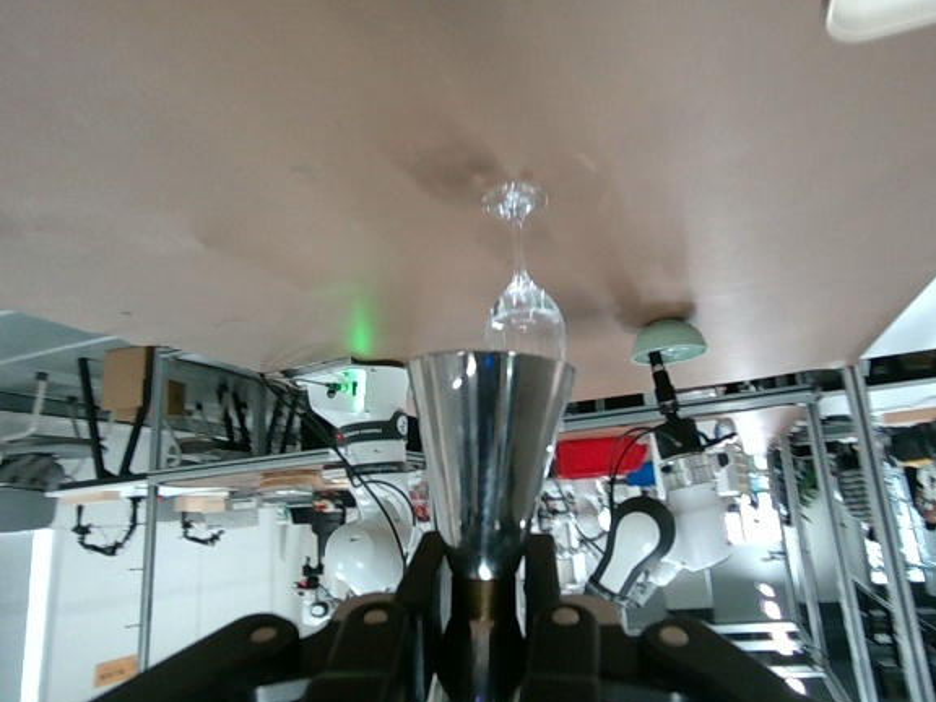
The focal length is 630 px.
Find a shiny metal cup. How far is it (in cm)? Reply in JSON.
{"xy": [489, 405], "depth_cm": 13.4}
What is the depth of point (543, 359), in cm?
13.9
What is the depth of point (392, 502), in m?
1.162
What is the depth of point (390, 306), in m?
0.916
